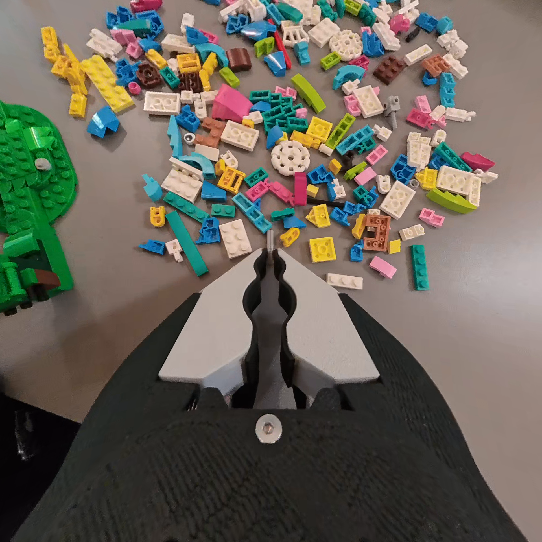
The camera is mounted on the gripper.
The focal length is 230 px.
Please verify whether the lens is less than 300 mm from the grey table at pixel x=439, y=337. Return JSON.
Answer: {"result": true}
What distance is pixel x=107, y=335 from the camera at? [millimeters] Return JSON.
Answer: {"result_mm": 140}
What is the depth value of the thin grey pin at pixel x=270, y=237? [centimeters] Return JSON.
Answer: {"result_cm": 15.4}
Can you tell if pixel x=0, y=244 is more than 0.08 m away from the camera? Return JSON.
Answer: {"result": true}
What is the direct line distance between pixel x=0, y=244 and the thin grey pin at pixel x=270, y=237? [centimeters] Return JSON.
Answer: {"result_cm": 16.9}
